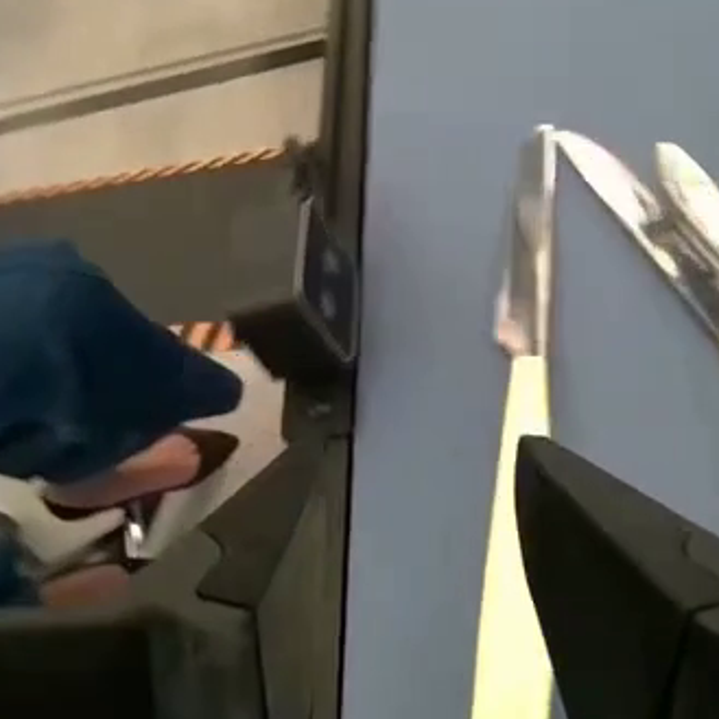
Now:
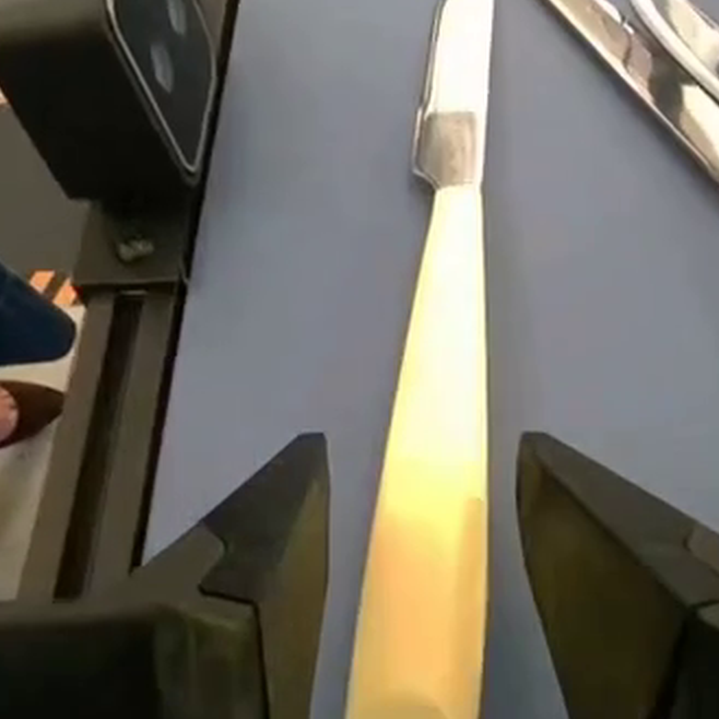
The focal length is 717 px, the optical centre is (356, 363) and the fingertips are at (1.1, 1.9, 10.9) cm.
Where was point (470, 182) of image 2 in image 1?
[537, 353]
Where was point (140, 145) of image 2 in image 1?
[317, 350]
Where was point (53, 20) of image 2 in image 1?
[268, 302]
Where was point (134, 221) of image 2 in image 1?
[315, 389]
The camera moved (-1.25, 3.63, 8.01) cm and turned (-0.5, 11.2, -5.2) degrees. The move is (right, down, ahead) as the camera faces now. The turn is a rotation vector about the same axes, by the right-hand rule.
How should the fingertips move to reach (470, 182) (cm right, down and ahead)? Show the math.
Match in image 1: (537, 353)
Lens distortion: small
Corrected for the turn = (537, 353) rotated by (0.5, -11.2, 5.2) degrees = (394, 357)
Disparity in y = 357 - 182 = 175 px
Pixels from centre = 357 - 363 = -6 px
Depth = (focal length × move down - pixels from centre × move ahead) / disparity = (717 × 3.63 - (-6) × 8.01) / 175 = (2602.71 - (-48.06)) / 175 = 2650.77 / 175 = 15.1 cm
Right of the camera = (x - centre x) × depth / focal length = (470 - 356) × 15.1 / 717 = 2.4 cm
Down from the camera = (y - centre y) × depth / focal length = (182 - 363) × 15.1 / 717 = -3.8 cm
From the fingertips = (right, down, depth) - fingertips = (2.4, -3.8, 15.1) - (1.1, 1.9, 10.9) = (1.3, -5.7, 4.2) cm
Between the fingers? no
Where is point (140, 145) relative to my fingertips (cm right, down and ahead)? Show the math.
Match in image 1: (317, 350)
Lens distortion: small
Corrected for the turn = (317, 350) rotated by (0.5, -11.2, 5.2) degrees = (175, 333)
Disparity in y = 333 - 145 = 188 px
Pixels from centre = 333 - 363 = -30 px
Depth = (focal length × move down - pixels from centre × move ahead) / disparity = (717 × 3.63 - (-30) × 8.01) / 188 = (2602.71 - (-240.3)) / 188 = 2843.01 / 188 = 15.1 cm
Right of the camera = (x - centre x) × depth / focal length = (140 - 356) × 15.1 / 717 = -4.5 cm
Down from the camera = (y - centre y) × depth / focal length = (145 - 363) × 15.1 / 717 = -4.6 cm
From the fingertips = (right, down, depth) - fingertips = (-4.5, -4.6, 15.1) - (1.1, 1.9, 10.9) = (-5.6, -6.5, 4.2) cm
Between the fingers? no
